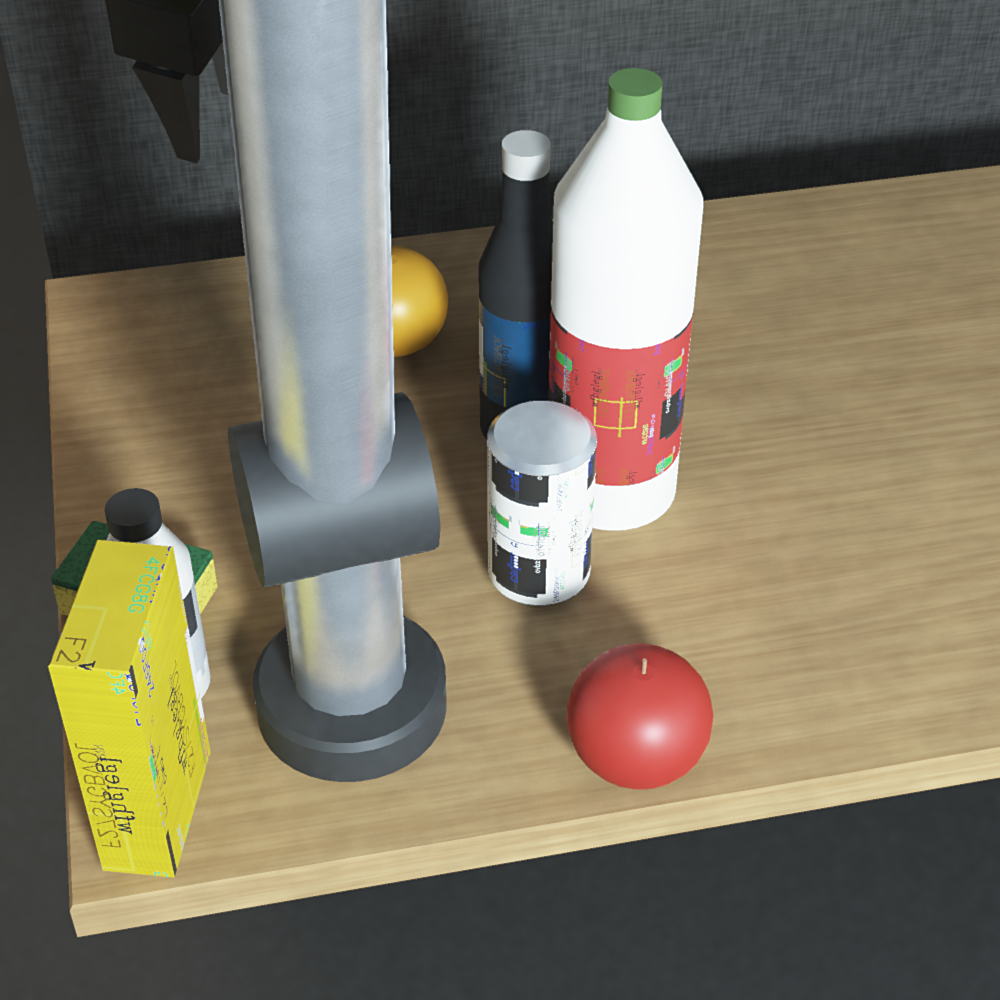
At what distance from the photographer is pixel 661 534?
1185 mm

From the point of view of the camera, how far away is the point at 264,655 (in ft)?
3.49

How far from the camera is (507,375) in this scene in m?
1.20

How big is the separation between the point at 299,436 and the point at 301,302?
9.2 cm

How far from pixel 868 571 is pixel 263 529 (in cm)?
44.3

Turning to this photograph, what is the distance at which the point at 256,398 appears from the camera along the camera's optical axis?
1.28 metres

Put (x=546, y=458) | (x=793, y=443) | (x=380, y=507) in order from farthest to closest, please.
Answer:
(x=793, y=443) > (x=546, y=458) > (x=380, y=507)

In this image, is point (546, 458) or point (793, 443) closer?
point (546, 458)

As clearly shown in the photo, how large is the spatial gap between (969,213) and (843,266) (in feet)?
0.43

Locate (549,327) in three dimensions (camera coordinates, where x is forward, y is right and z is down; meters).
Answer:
(1.171, 0.032, -0.113)

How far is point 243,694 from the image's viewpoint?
1.09 m

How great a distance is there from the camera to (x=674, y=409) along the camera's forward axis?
1137 millimetres

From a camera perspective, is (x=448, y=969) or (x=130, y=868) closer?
(x=130, y=868)

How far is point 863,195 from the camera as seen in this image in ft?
4.81

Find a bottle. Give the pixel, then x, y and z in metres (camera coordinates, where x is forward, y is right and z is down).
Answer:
(626,299), at (1.054, 0.074, -0.118)

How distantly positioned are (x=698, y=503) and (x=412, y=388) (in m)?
0.23

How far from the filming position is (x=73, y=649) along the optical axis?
2.890 feet

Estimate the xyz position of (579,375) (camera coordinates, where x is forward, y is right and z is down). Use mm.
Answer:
(1106, 49, -77)
